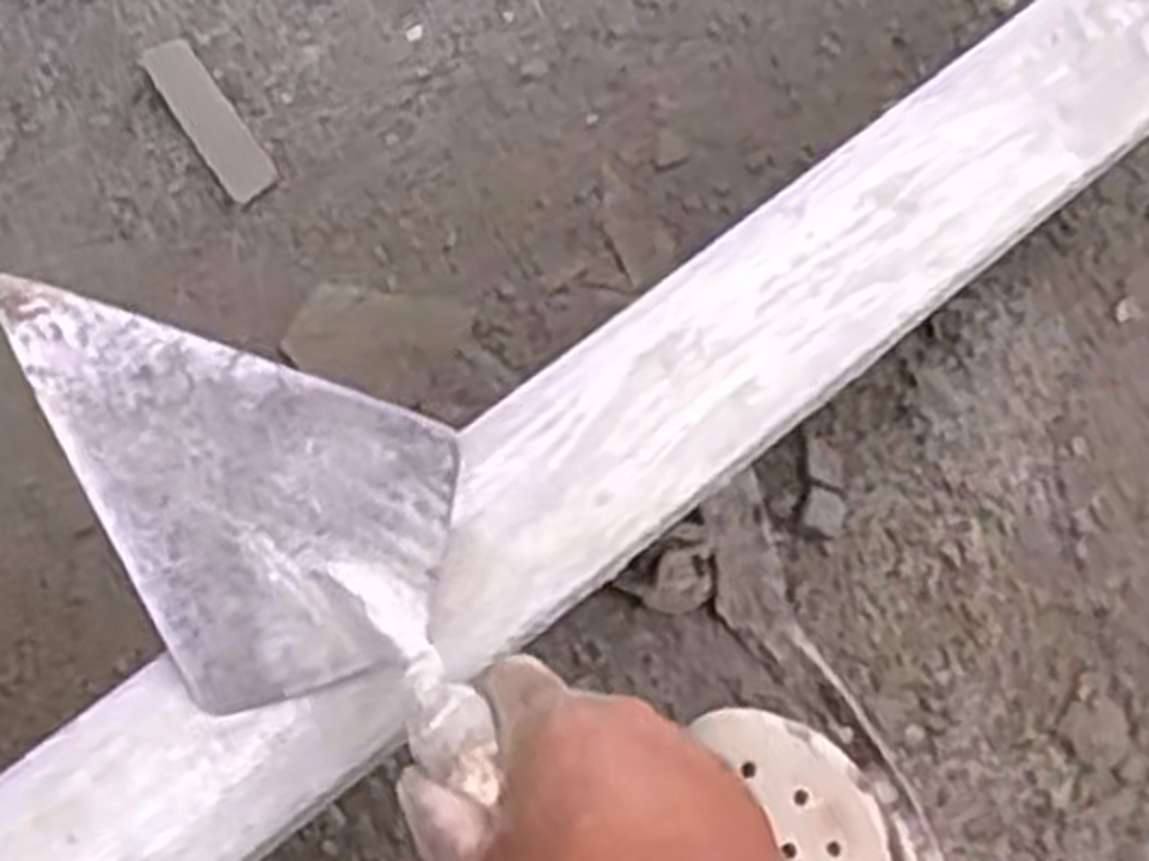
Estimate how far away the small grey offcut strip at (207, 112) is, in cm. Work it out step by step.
Endpoints: (157, 44), (261, 194)
True size ≈ 10.3 cm
Size in the image = √((261 − 157)² + (194 − 44)²) = 183 px
Focal length ≈ 1520 px
Distance = focal length × true size ÷ size in the image = 1520 × 10.3 ÷ 183 = 85.6 cm
